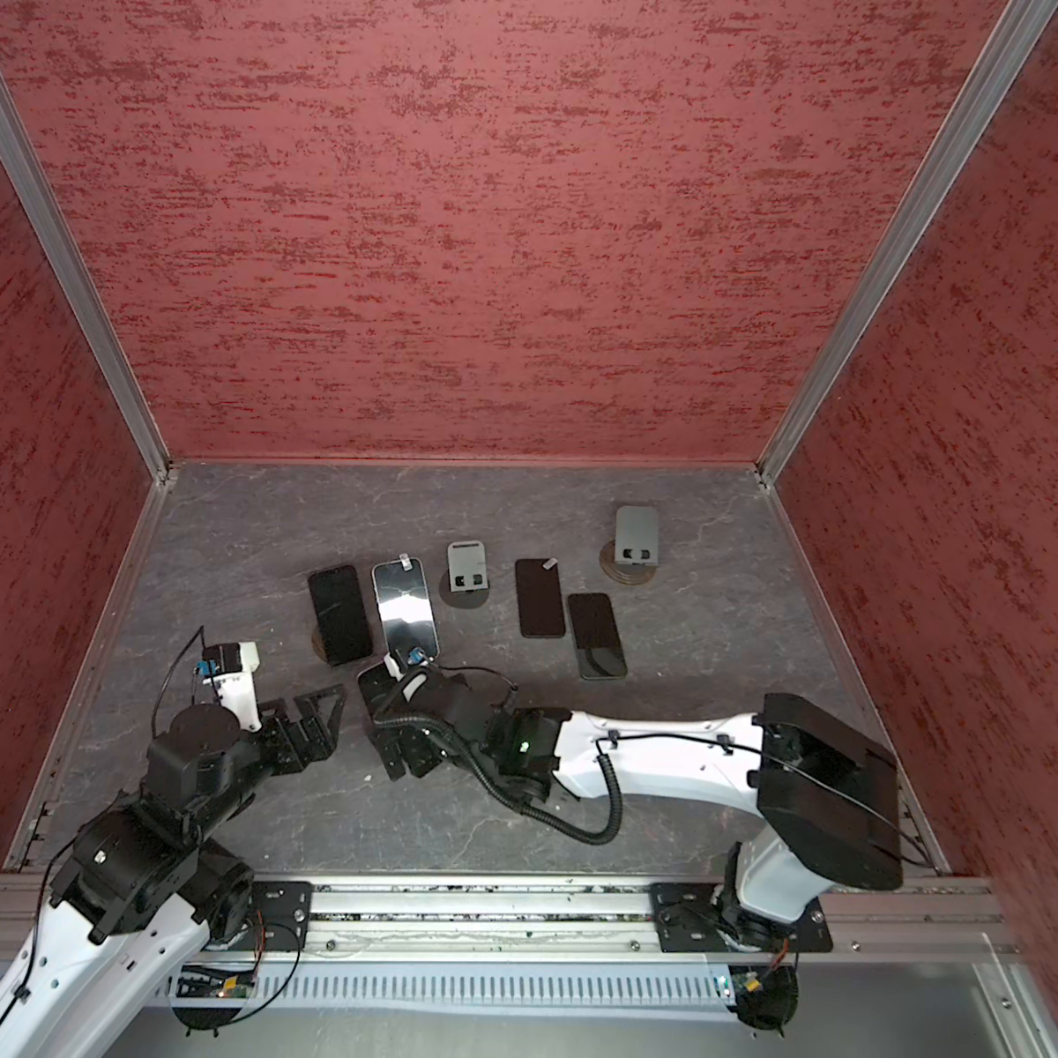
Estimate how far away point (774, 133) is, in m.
0.811
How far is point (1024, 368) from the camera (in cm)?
73.5
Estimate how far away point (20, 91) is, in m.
0.783
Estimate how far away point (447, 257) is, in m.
0.935
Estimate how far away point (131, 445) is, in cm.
118.7
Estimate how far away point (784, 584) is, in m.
1.070
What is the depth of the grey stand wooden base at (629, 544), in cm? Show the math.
Actual size ≈ 13.9 cm
Opposite edges: (629, 503), (629, 586)
Apparent size = 586 − 503 = 83 px
Focal length ≈ 640 px
Distance = focal length × actual size ÷ apparent size = 640 × 13.9 ÷ 83 = 107.2 cm
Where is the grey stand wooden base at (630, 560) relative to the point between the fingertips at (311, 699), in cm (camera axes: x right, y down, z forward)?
45.7, -14.5, 28.8
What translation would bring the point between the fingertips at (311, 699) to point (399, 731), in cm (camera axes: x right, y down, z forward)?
10.3, 3.0, -2.2
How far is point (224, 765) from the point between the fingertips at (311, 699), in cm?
19.9
